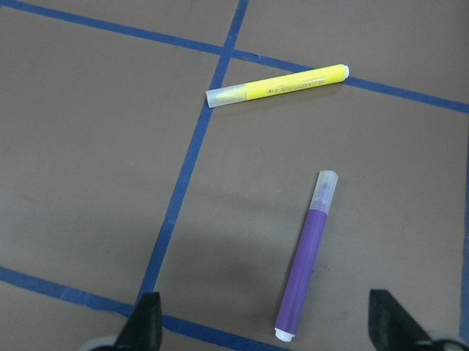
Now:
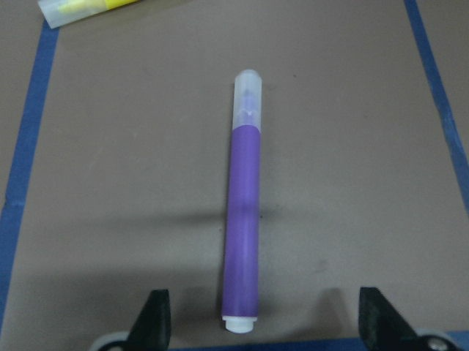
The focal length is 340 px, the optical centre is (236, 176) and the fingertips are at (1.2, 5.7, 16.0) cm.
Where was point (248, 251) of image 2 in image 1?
[301, 288]
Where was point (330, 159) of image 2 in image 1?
[370, 244]
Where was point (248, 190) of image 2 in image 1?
[309, 253]
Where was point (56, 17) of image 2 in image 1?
[213, 101]
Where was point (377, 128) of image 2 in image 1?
[412, 230]
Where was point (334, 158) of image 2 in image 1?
[373, 244]
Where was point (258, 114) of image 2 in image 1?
[329, 203]
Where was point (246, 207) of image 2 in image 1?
[306, 261]
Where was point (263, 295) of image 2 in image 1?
[302, 323]
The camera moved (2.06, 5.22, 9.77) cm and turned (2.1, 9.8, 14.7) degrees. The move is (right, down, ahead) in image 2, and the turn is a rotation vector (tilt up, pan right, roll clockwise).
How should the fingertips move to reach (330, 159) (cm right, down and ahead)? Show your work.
In image 1: (370, 244)
Lens distortion: small
Corrected for the turn = (370, 244) rotated by (-2.1, -9.8, -14.7) degrees = (321, 226)
Parallax in y = 226 − 159 = 67 px
Pixels from centre = 226 − 176 = 50 px
Depth = (focal length × move down − pixels from centre × move ahead) / parallax = (340 × 5.22 − 50 × 9.77) / 67 = (1774.8 − 488.5) / 67 = 1286.3 / 67 = 19.2 cm
Right of the camera = (x − centre x) × depth / focal length = (330 − 236) × 19.2 / 340 = 5.3 cm
Down from the camera = (y − centre y) × depth / focal length = (159 − 176) × 19.2 / 340 = -1.0 cm
Offset = (right, down, depth) − fingertips = (5.3, -1.0, 19.2) − (1.2, 5.7, 16.0) = (4.1, -6.7, 3.2) cm
Between the fingers? no
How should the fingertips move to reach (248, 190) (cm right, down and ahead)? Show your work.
In image 1: (309, 253)
Lens distortion: small
Corrected for the turn = (309, 253) rotated by (-2.1, -9.8, -14.7) degrees = (269, 251)
Parallax in y = 251 − 190 = 61 px
Pixels from centre = 251 − 176 = 75 px
Depth = (focal length × move down − pixels from centre × move ahead) / parallax = (340 × 5.22 − 75 × 9.77) / 61 = (1774.8 − 732.75) / 61 = 1042.05 / 61 = 17.1 cm
Right of the camera = (x − centre x) × depth / focal length = (248 − 236) × 17.1 / 340 = 0.6 cm
Down from the camera = (y − centre y) × depth / focal length = (190 − 176) × 17.1 / 340 = 0.7 cm
Offset = (right, down, depth) − fingertips = (0.6, 0.7, 17.1) − (1.2, 5.7, 16.0) = (-0.6, -5.0, 1.1) cm
Between the fingers? no
